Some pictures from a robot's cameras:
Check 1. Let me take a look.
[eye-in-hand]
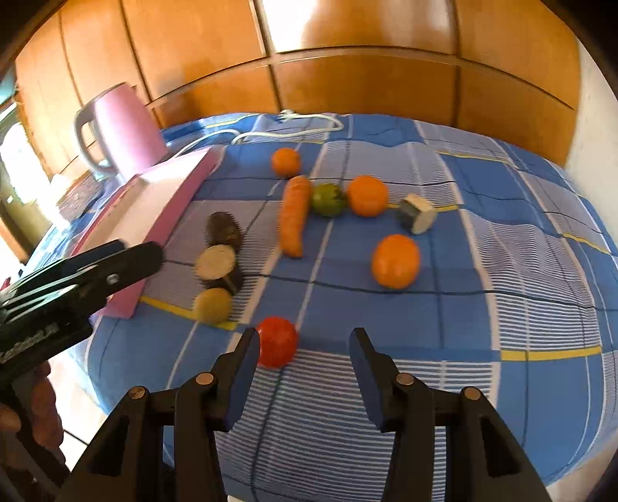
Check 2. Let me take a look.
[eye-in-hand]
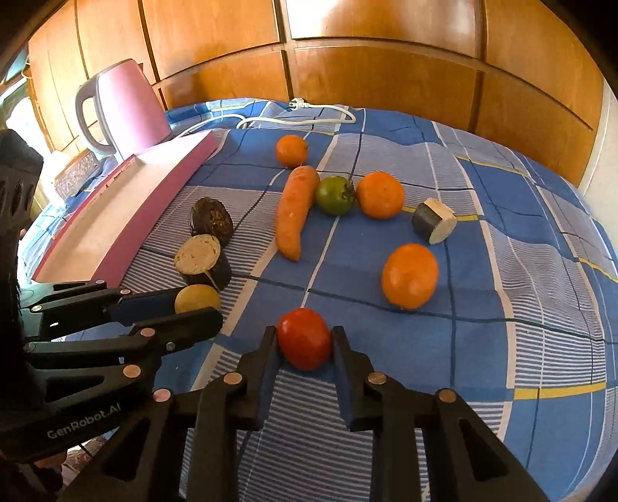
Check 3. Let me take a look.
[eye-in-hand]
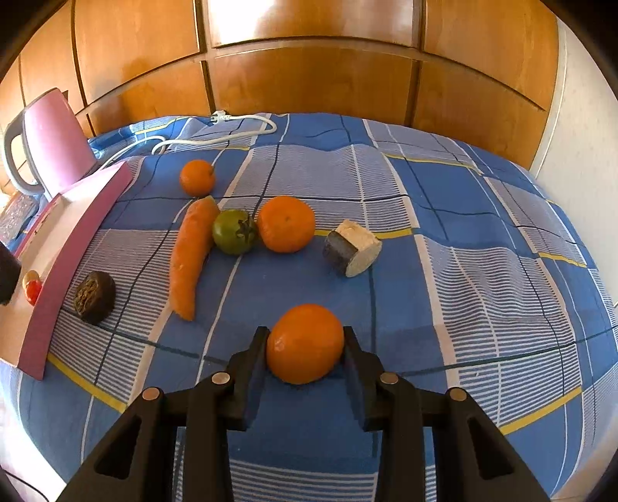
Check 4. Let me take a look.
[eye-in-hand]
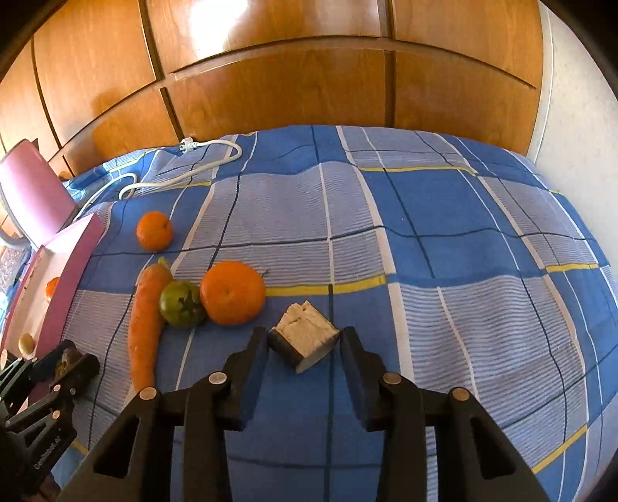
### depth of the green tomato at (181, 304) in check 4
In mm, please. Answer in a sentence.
The green tomato at (181, 304) in check 4 is at a depth of 129 mm.

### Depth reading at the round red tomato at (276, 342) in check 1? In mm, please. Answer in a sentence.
From the lens, the round red tomato at (276, 342) in check 1 is about 127 mm away.

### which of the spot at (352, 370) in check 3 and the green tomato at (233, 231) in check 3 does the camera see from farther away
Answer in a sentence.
Depth comparison of the spot at (352, 370) in check 3 and the green tomato at (233, 231) in check 3: the farther is the green tomato at (233, 231) in check 3.

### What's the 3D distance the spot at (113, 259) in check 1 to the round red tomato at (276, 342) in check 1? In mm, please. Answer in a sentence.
From the spot at (113, 259) in check 1 to the round red tomato at (276, 342) in check 1 it is 98 mm.

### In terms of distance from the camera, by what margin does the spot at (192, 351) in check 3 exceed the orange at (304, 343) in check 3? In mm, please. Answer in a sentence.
The spot at (192, 351) in check 3 sits deeper in the scene than the orange at (304, 343) in check 3, by 23 mm.

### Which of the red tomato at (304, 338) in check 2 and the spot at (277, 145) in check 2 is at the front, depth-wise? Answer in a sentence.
Looking at the red tomato at (304, 338) in check 2 and the spot at (277, 145) in check 2, what sits nearer the lens is the red tomato at (304, 338) in check 2.

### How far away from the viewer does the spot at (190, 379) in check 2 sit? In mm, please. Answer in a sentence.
The spot at (190, 379) in check 2 has a depth from the camera of 115 mm.

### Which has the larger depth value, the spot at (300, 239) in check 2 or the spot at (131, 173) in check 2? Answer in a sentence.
Seen from the camera, of the spot at (300, 239) in check 2 and the spot at (131, 173) in check 2 the further one is the spot at (131, 173) in check 2.

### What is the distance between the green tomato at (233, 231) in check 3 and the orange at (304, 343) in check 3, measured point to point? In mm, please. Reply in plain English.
Straight-line distance, the green tomato at (233, 231) in check 3 to the orange at (304, 343) in check 3: 91 mm.

